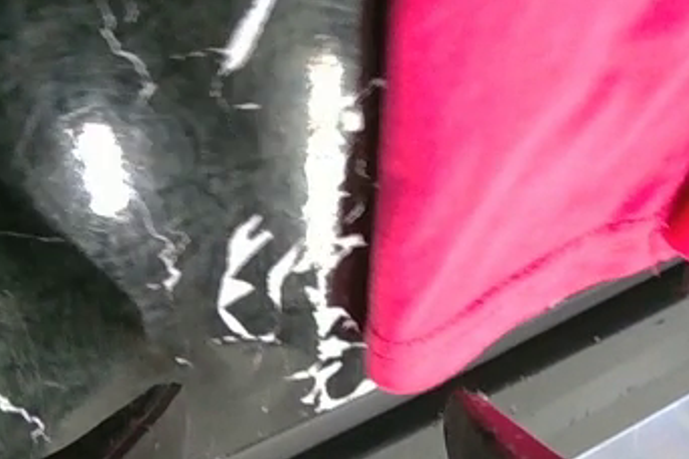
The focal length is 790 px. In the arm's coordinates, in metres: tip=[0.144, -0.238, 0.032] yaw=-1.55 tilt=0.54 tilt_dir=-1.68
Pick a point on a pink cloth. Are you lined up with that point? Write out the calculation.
Pink cloth: pixel (659, 17)
Going straight down, the gripper lands at: (255, 314)
Offset right in the image ≈ 0.082 m
Offset up in the image ≈ 0.049 m
Image right, in the arm's axes = (cos(yaw), sin(yaw)) = (cos(-1.55), sin(-1.55)) = (0.021, -1.000)
Image up, in the arm's axes = (-sin(yaw), cos(yaw)) = (1.000, 0.021)
Move = offset right × image right + offset up × image up = 0.082 × (0.021, -1.000) + 0.049 × (1.000, 0.021) = (0.051, -0.081) m
Target = tip + move = (0.144, -0.238) + (0.051, -0.081) = (0.195, -0.319) m
Length of the move = √(0.051² + (-0.081)²) = 0.096 m
Lined up (within 0.02 m)? 0.096 ≥ 0.02, so no
